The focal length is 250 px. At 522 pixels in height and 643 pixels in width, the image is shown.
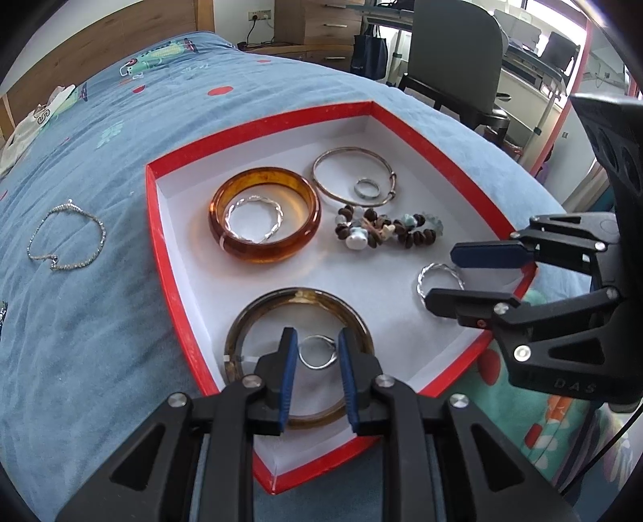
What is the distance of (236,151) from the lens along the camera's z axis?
16.8cm

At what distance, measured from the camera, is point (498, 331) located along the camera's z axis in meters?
0.084

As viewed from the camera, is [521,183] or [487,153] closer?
[521,183]

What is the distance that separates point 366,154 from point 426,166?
0.055m

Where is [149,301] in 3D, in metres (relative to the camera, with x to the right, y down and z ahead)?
(-0.097, 0.018, 0.117)

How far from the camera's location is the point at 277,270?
0.142m

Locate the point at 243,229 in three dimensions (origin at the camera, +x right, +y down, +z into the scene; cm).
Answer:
(-4.9, -2.7, 15.5)

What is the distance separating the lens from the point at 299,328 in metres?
0.127

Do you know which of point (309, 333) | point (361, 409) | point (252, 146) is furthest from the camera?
point (252, 146)

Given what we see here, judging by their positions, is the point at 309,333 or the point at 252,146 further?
the point at 252,146

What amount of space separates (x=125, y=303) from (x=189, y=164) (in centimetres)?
10.7

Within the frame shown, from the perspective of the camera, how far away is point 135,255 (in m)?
0.131

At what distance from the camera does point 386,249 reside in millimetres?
156

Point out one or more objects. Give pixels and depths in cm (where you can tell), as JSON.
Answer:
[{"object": "red box", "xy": [160, 240], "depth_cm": 11.5}, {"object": "office chair", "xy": [454, 60]}, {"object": "small silver ring", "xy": [317, 352]}, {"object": "dark bangle", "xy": [297, 292]}, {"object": "silver chain", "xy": [102, 233]}]

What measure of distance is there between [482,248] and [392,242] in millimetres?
61

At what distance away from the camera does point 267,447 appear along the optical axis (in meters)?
0.093

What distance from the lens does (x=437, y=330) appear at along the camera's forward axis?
13.1 centimetres

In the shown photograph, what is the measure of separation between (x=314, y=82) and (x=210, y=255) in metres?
0.340
